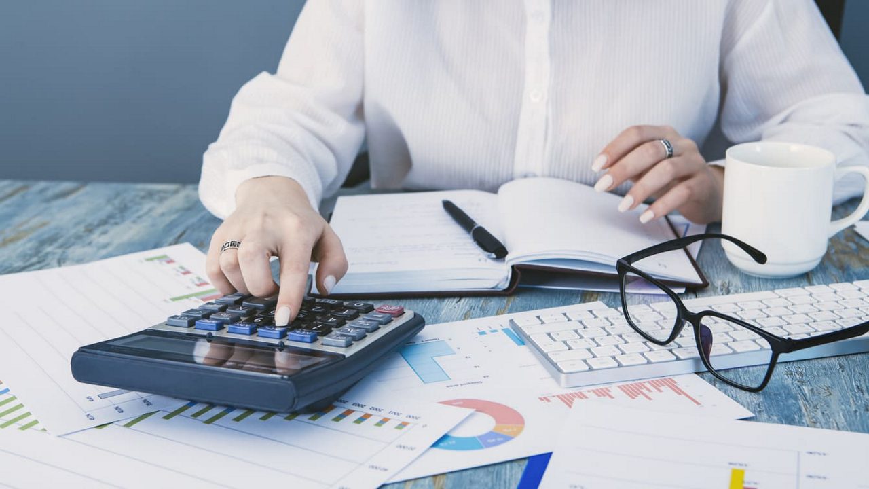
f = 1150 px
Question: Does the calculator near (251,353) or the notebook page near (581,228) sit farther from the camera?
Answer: My answer is the notebook page.

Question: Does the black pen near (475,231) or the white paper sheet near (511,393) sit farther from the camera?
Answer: My answer is the black pen.

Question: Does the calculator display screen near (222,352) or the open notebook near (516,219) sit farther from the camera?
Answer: My answer is the open notebook.

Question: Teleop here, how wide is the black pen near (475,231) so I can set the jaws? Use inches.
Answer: My estimate is 0.5 inches.

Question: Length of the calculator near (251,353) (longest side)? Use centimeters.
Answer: Somewhere around 20.3 centimeters.

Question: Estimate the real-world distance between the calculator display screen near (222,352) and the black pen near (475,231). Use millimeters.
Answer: Roughly 271 millimeters.

